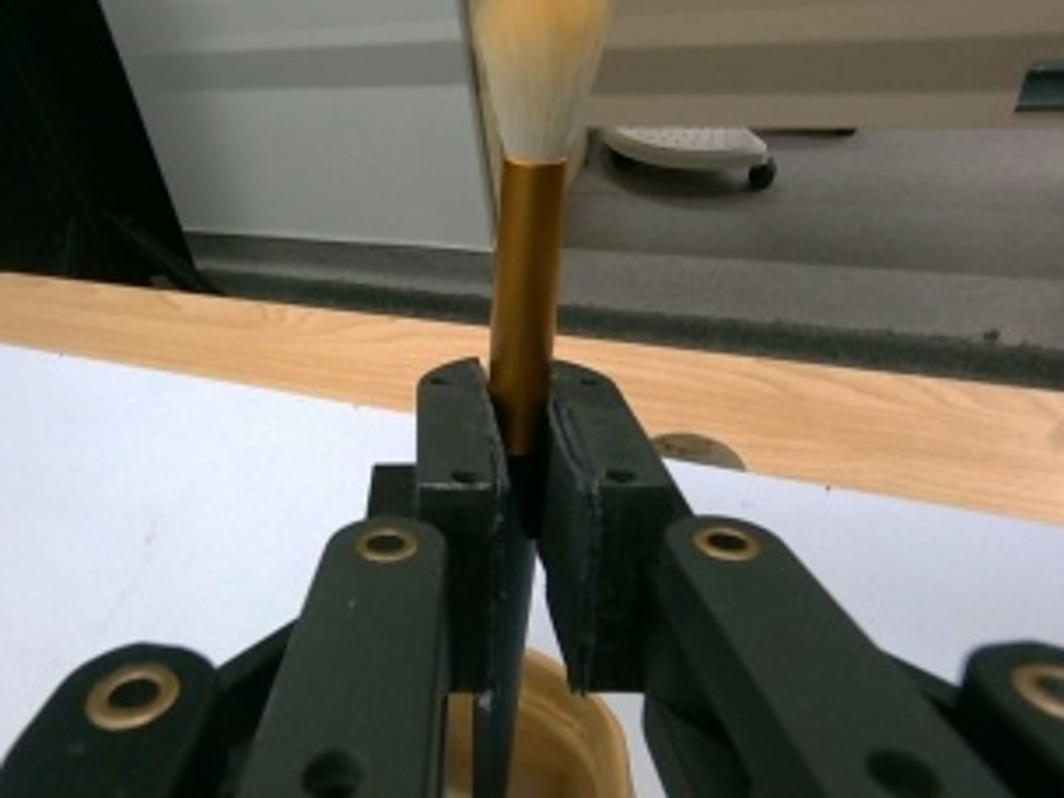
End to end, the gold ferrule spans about 3.6 cm.
